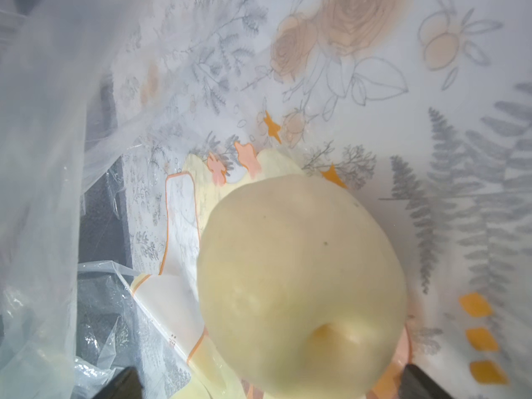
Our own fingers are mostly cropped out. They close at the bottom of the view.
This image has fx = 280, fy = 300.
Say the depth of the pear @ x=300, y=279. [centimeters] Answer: 8.9
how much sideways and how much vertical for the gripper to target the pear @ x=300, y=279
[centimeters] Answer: 1.0 to the right / 3.2 up
